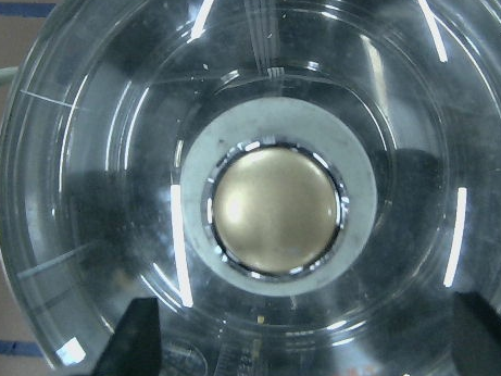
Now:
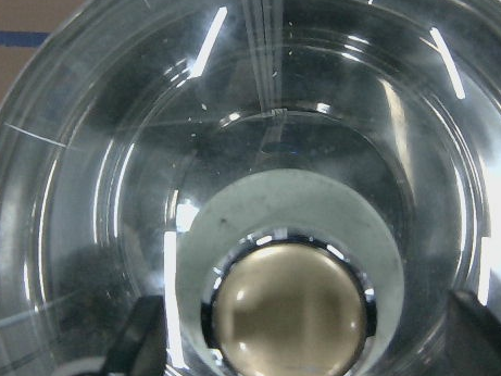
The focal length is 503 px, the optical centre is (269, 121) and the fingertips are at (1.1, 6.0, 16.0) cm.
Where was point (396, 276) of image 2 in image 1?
[369, 186]
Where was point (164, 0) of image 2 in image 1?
out of view
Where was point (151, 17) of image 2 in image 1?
out of view
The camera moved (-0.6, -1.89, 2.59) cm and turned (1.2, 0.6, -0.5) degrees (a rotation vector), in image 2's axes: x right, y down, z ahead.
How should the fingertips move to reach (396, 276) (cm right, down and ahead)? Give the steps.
In image 1: (369, 186)
Lens distortion: small
With the camera's turn undone = (369, 186) rotated by (-1.2, -0.6, 0.5) degrees = (363, 197)
Shift in y = 197 − 276 = -79 px
Pixels from centre = 197 − 121 = 76 px
Depth = (focal length × move down − pixels from centre × move ahead) ÷ shift = (503 × (-1.89) − 76 × 2.59) ÷ (-79) = (-950.67 − 196.84) ÷ (-79) = -1147.51 ÷ (-79) = 14.5 cm
Right of the camera = (x − centre x) × depth ÷ focal length = (396 − 269) × 14.5 ÷ 503 = 3.7 cm
Down from the camera = (y − centre y) × depth ÷ focal length = (276 − 121) × 14.5 ÷ 503 = 4.5 cm
From the fingertips = (right, down, depth) − fingertips = (3.7, 4.5, 14.5) − (1.1, 6.0, 16.0) = (2.6, -1.5, -1.5) cm
Between the fingers? maybe
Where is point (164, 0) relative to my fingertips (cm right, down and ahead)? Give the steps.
In image 1: out of view, so can't triangulate
Depth ≈ 18.2 cm
Right of the camera = (x − centre x) × depth ÷ focal length = (164 − 269) × 18.2 ÷ 503 = -3.8 cm
Down from the camera = (y − centre y) × depth ÷ focal length = (0 − 121) × 18.2 ÷ 503 = -4.4 cm
From the fingertips = (right, down, depth) − fingertips = (-3.8, -4.4, 18.2) − (1.1, 6.0, 16.0) = (-4.9, -10.4, 2.2) cm
Between the fingers? no
